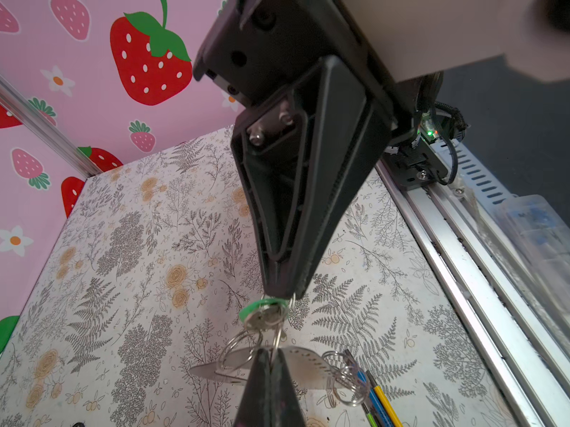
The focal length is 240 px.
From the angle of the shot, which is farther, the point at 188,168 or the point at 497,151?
the point at 188,168

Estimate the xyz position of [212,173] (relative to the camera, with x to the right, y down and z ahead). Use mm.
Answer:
(-162, -81, 525)

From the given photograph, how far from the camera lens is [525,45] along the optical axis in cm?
6.6

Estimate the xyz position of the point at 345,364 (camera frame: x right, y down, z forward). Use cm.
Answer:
(6.7, 16.0, 26.8)

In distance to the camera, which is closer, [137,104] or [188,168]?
[188,168]

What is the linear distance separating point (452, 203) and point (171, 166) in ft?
1.894

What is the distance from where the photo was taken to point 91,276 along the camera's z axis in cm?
43.8

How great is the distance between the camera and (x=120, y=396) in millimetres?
299

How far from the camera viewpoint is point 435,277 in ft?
1.015

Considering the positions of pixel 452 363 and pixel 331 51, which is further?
pixel 452 363

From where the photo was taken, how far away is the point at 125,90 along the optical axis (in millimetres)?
576

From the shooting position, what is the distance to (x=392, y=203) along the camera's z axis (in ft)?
1.234

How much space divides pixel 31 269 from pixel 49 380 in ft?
0.929

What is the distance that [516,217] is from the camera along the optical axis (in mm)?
303

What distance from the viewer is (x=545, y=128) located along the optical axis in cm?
38.6

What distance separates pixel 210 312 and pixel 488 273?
35.8 cm

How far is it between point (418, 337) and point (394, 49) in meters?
0.274
